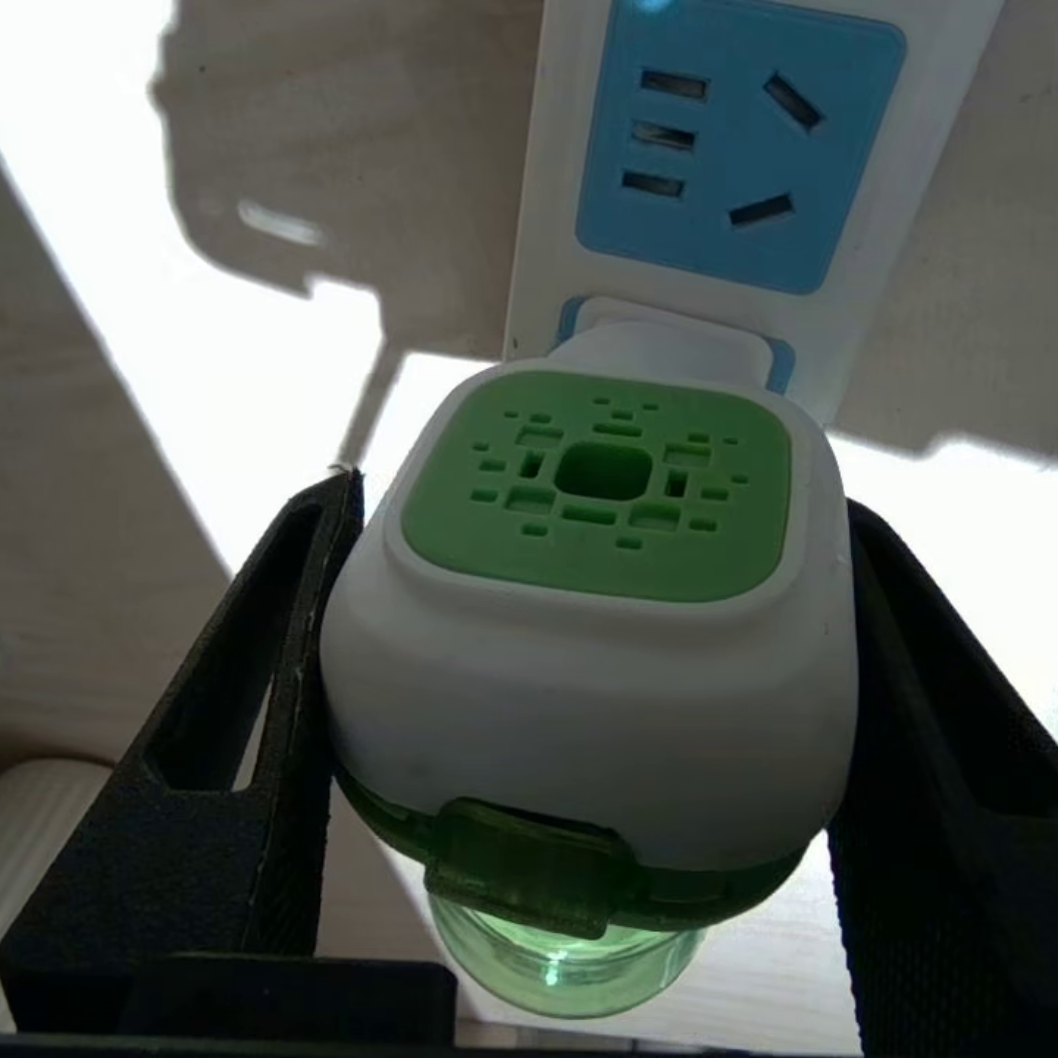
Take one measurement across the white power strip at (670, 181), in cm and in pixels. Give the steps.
Physical size ≈ 4.6 cm
Edges: (526, 164), (914, 212)
Size in the image = √((914 − 526)² + (212 − 164)²) = 391 px
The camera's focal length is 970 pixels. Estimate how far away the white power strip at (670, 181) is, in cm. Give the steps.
Distance = focal length × physical size ÷ size in the image = 970 × 4.6 ÷ 391 = 11.4 cm
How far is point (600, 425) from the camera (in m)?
0.09
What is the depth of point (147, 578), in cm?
24.8
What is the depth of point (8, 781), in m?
0.32
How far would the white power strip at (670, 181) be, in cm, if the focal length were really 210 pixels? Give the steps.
Distance = focal length × physical size ÷ size in the image = 210 × 4.6 ÷ 391 = 2.5 cm
